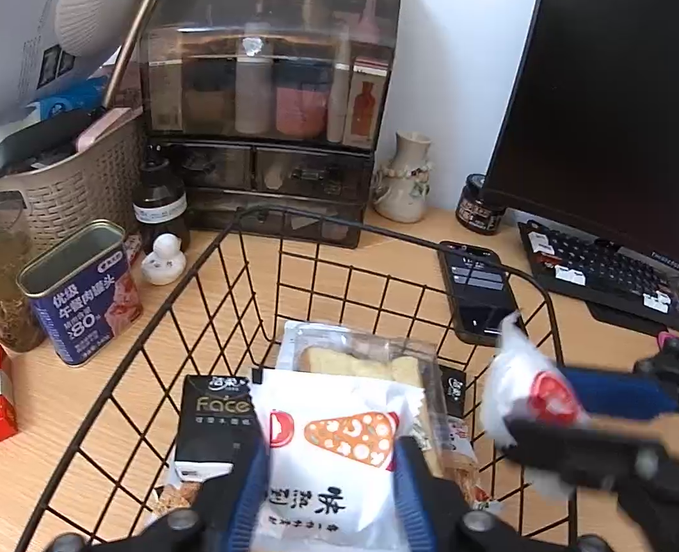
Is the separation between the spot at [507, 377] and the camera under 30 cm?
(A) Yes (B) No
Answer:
A
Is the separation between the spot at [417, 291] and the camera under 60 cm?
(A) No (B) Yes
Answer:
B
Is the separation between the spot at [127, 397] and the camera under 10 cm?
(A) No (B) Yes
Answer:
A
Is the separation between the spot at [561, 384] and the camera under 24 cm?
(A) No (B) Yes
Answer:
B
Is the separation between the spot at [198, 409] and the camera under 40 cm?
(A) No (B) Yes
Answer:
B
